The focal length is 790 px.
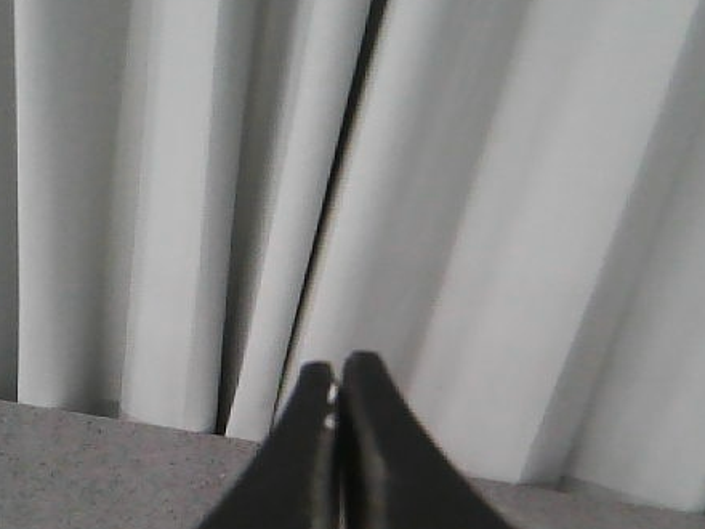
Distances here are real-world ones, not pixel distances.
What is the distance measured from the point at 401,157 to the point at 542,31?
0.140 metres

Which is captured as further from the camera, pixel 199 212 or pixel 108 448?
pixel 108 448

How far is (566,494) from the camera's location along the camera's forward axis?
75.8cm

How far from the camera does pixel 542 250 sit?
0.651m

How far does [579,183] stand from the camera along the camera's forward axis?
2.015ft

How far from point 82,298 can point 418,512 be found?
27.00 inches

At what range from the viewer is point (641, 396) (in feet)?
2.446

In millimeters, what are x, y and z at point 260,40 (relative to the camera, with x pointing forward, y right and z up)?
(578, -69, 167)

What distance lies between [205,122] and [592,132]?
0.952 ft

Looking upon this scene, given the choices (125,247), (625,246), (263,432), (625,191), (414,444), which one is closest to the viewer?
(414,444)

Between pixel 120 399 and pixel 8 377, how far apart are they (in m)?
0.111

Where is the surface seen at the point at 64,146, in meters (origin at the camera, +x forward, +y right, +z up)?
(0.625, -0.231, 0.094)

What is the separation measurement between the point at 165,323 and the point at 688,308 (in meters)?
0.451

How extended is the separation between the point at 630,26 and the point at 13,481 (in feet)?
1.978

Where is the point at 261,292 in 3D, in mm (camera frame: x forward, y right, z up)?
(668, -76, -23)

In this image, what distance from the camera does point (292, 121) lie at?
59.0 cm

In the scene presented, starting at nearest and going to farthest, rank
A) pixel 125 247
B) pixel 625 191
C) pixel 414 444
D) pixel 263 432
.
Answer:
pixel 414 444 → pixel 625 191 → pixel 125 247 → pixel 263 432

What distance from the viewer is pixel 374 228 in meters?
0.634

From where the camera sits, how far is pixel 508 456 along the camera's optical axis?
75.3 centimetres

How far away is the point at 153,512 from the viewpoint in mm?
669

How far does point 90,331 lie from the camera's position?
2.422ft

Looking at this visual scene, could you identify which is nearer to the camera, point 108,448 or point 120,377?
point 108,448

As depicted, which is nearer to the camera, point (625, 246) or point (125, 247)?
point (625, 246)
